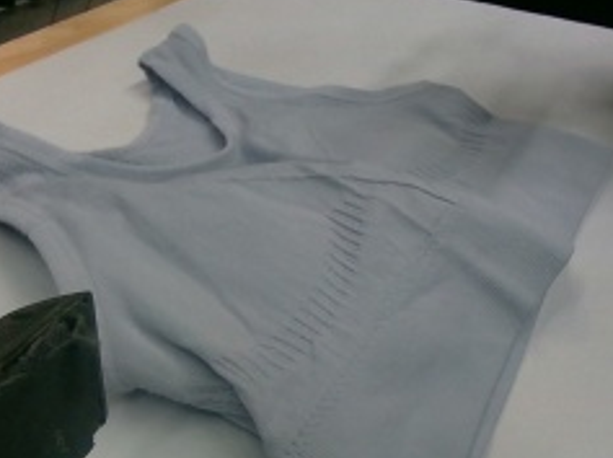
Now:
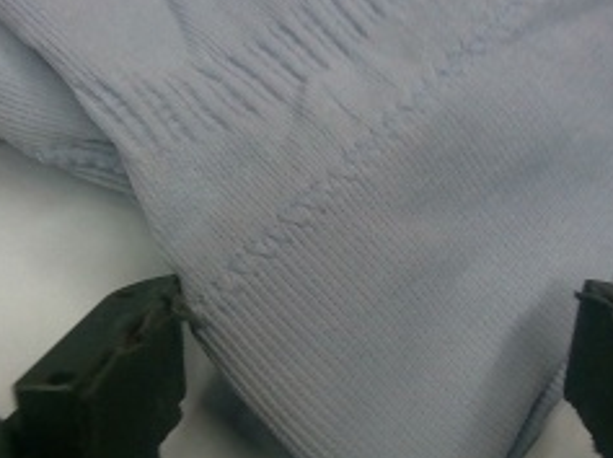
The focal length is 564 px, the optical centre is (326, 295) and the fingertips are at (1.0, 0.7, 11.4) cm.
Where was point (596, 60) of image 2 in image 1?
[446, 308]
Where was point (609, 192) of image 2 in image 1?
[469, 370]
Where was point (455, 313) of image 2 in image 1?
[409, 439]
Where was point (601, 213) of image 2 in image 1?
[468, 381]
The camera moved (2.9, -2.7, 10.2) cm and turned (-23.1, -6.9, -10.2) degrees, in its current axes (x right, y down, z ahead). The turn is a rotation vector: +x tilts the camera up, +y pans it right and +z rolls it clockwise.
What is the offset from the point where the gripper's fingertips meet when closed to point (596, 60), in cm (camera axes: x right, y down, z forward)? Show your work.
In image 1: (446, 308)
Lens distortion: small
Without the rotation = (446, 308) rotated by (23.1, 6.9, 10.2) degrees = (548, 98)
Disparity in x = 548 - 596 = -48 px
Pixels from centre = 548 - 326 = 222 px
Depth = (focal length * move right - pixels from centre * move ahead) / disparity = (564 * 2.9 - 222 * 10.2) / (-48) = (1635.6 - 2264.4) / (-48) = -628.8 / (-48) = 13.1 cm
Right of the camera = (x - centre x) * depth / focal length = (596 - 326) * 13.1 / 564 = 6.3 cm
Down from the camera = (y - centre y) * depth / focal length = (60 - 295) * 13.1 / 564 = -5.5 cm
Offset = (right, down, depth) - fingertips = (6.3, -5.5, 13.1) - (1.0, 0.7, 11.4) = (5.3, -6.2, 1.7) cm
Would the fingertips close on that exact spot? no
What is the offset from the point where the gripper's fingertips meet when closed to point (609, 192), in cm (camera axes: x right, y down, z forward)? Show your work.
In image 1: (469, 370)
Lens distortion: small
Without the rotation = (469, 370) rotated by (23.1, 6.9, 10.2) degrees = (552, 170)
Disparity in x = 552 - 609 = -57 px
Pixels from centre = 552 - 326 = 226 px
Depth = (focal length * move right - pixels from centre * move ahead) / disparity = (564 * 2.9 - 226 * 10.2) / (-57) = (1635.6 - 2305.2) / (-57) = -669.6 / (-57) = 11.7 cm
Right of the camera = (x - centre x) * depth / focal length = (609 - 326) * 11.7 / 564 = 5.9 cm
Down from the camera = (y - centre y) * depth / focal length = (192 - 295) * 11.7 / 564 = -2.1 cm
Offset = (right, down, depth) - fingertips = (5.9, -2.1, 11.7) - (1.0, 0.7, 11.4) = (4.9, -2.8, 0.3) cm
Would the fingertips close on that exact spot? no
